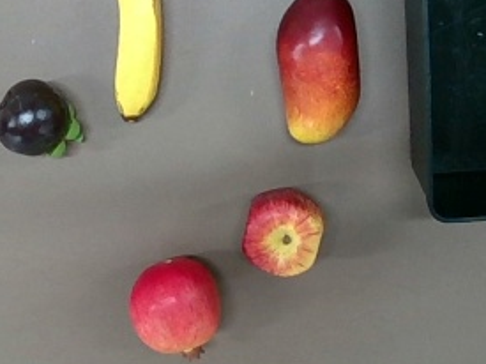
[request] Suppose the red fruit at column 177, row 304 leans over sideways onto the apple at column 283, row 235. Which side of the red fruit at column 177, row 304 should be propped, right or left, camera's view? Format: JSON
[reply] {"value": "right"}
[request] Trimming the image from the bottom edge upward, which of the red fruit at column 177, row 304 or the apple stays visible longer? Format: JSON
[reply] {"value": "the apple"}
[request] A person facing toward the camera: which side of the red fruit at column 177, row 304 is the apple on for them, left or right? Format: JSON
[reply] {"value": "left"}
